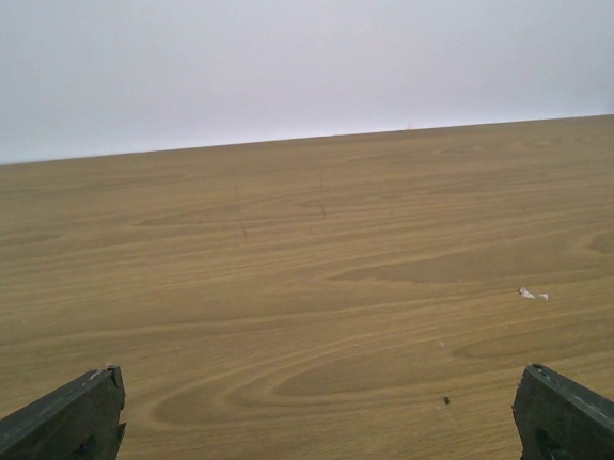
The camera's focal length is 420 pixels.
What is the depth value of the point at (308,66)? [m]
0.435
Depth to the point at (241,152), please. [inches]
16.6
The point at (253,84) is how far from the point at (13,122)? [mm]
232
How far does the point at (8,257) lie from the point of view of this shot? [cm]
28.9
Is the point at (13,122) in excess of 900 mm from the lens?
nope
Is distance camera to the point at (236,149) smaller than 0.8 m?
yep
